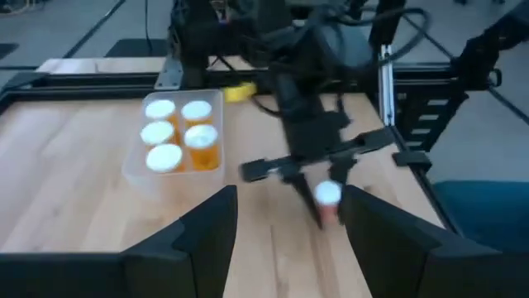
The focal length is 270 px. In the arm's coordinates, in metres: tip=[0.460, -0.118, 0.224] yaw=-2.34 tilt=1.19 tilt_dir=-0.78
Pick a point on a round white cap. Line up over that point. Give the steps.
Round white cap: pixel (164, 156)
Spot straight below the gripper: below the image
Offset right in the image: about -0.135 m
Offset up in the image: about 0.177 m
Image right, in the arm's axes = (cos(yaw), sin(yaw)) = (cos(-2.34), sin(-2.34)) = (-0.696, -0.718)
Image up, in the arm's axes = (-sin(yaw), cos(yaw)) = (0.718, -0.696)
Move = offset right * image right + offset up * image up = -0.135 * (-0.696, -0.718) + 0.177 * (0.718, -0.696) = (0.221, -0.026) m
Goal = tip + move = (0.460, -0.118) + (0.221, -0.026) = (0.681, -0.144) m
Distance to move = sqrt(0.221^2 + (-0.026)^2) = 0.223 m
Lined up to begin with (within 0.02 m)? 0.223 >= 0.02, so no
